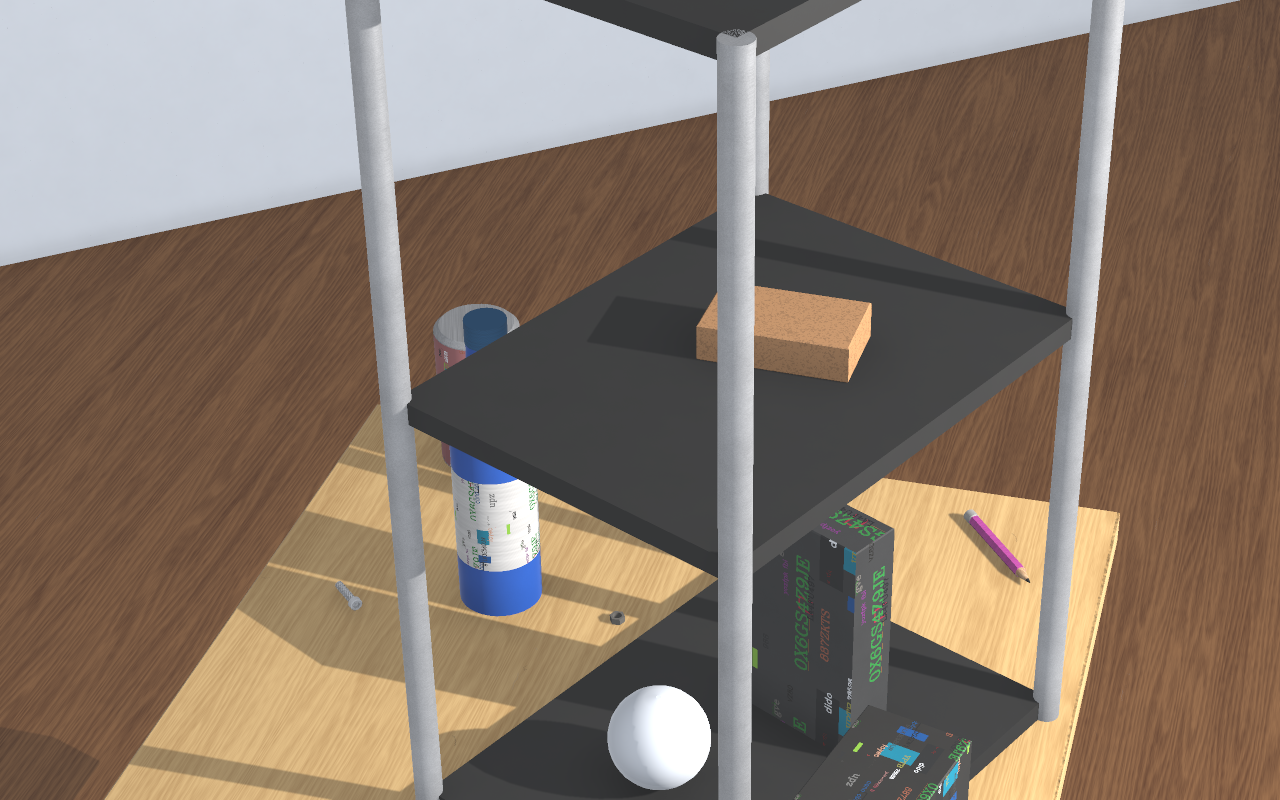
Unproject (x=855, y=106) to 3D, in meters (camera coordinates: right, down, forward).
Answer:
(0.378, -0.515, 4.393)

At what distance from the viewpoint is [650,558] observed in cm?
185.6

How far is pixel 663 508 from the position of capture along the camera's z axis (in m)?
1.362

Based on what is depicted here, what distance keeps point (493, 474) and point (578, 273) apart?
219.7 centimetres

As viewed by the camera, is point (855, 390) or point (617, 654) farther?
point (617, 654)

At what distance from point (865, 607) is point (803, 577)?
4.4cm

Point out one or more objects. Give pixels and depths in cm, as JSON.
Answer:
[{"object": "ball", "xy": [659, 737], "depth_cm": 157.9}, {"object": "bolt", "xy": [349, 596], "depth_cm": 181.2}]

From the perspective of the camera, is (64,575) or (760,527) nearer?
(760,527)

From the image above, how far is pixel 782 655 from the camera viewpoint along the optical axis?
1.643m

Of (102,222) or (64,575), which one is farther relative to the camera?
(102,222)

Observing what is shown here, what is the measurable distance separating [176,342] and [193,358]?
57 mm

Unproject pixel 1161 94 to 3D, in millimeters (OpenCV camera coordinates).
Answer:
(918, -538, 4410)

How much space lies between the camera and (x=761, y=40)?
46.10 inches

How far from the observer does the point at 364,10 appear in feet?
4.326

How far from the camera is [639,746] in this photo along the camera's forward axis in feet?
5.187

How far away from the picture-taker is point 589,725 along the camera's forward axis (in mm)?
1675

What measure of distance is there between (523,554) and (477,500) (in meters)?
0.059

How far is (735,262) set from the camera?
3.967 ft
